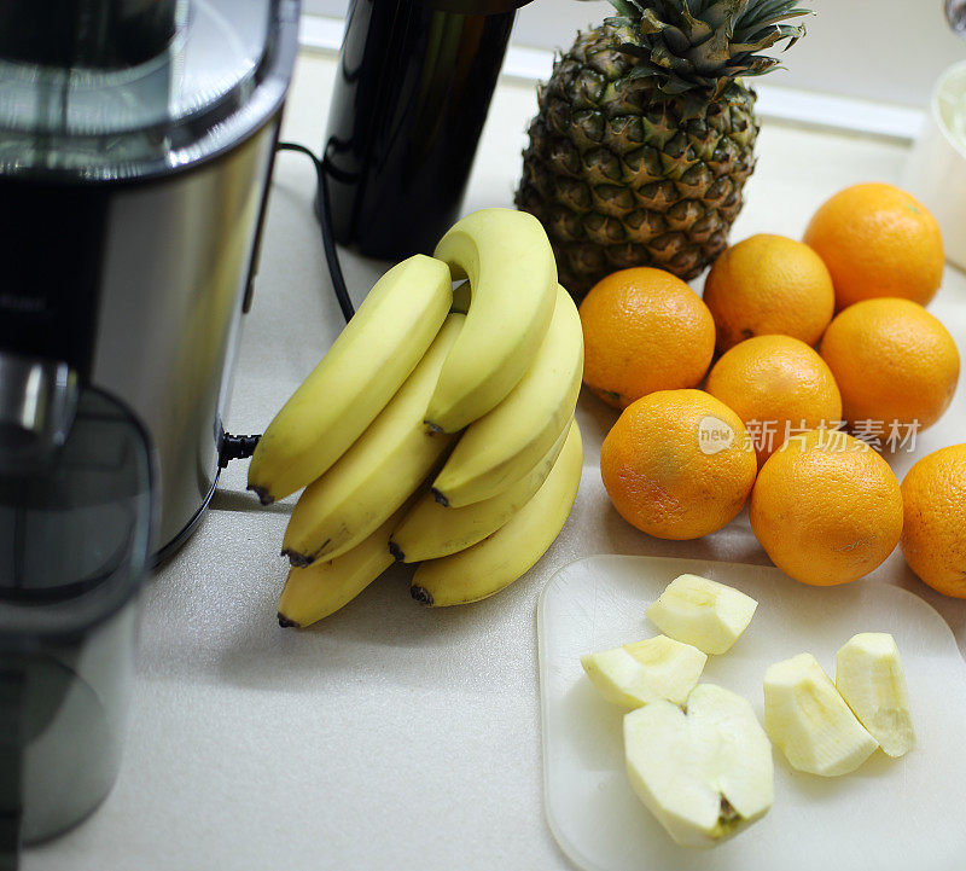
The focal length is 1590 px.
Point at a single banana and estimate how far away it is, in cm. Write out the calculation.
Location: (373, 469)
Opposite edges: (301, 565), (465, 317)
Apparent span = sqrt((465 - 301)^2 + (565 - 317)^2) = 297 px
Real span ≈ 13.9 cm
Distance from the camera = focal length * real span / apparent span = 1590 * 13.9 / 297 = 74.4 cm
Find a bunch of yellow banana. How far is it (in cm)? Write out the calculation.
Location: (434, 427)
Opposite edges: (310, 622), (542, 227)
Apparent span = sqrt((542 - 310)^2 + (622 - 227)^2) = 458 px
Real span ≈ 21.6 cm
Distance from the camera = focal length * real span / apparent span = 1590 * 21.6 / 458 = 75.0 cm
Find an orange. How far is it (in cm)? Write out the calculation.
Location: (678, 464)
Opposite edges: (600, 457), (755, 471)
Apparent span = sqrt((755 - 600)^2 + (471 - 457)^2) = 156 px
Real span ≈ 8.1 cm
Distance from the camera = focal length * real span / apparent span = 1590 * 8.1 / 156 = 82.6 cm
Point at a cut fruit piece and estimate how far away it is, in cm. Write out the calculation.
Location: (700, 765)
Opposite edges: (661, 701), (740, 829)
Apparent span = sqrt((740 - 661)^2 + (829 - 701)^2) = 150 px
Real span ≈ 6.8 cm
Distance from the camera = focal length * real span / apparent span = 1590 * 6.8 / 150 = 72.1 cm
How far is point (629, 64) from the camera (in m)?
0.89
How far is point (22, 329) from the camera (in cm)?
64.2
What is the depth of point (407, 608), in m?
0.81
